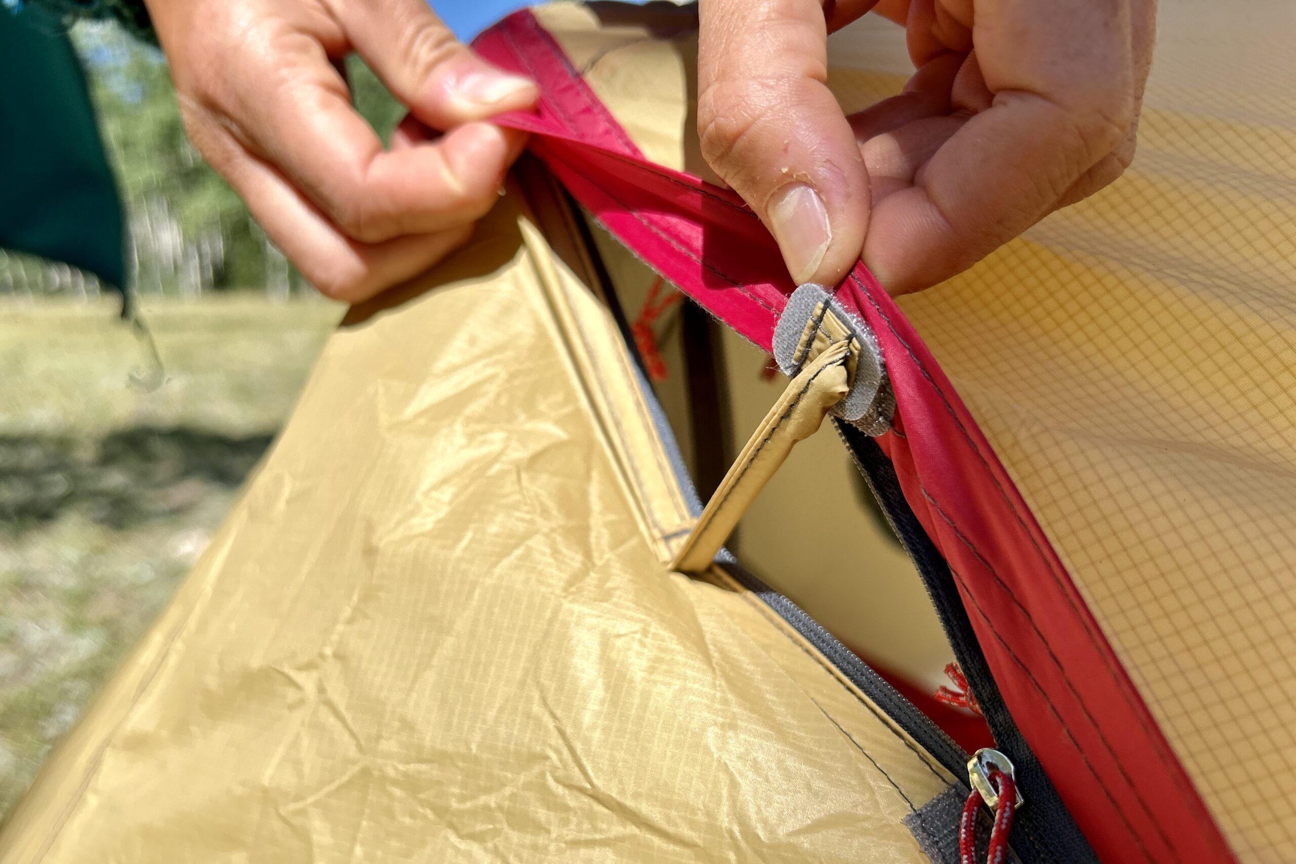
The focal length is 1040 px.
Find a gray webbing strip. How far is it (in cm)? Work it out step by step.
Location: (867, 364)
Opposite edges: (788, 298), (889, 427)
Size in pixels = sqrt((889 - 788)**2 + (427 - 298)**2) = 164 px
Real size ~ 2.7 cm
Depth = focal length * real size / size in pixels = 1040 * 2.7 / 164 = 17.1 cm
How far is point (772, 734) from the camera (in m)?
0.177
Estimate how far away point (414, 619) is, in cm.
20.3
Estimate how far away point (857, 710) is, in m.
0.184
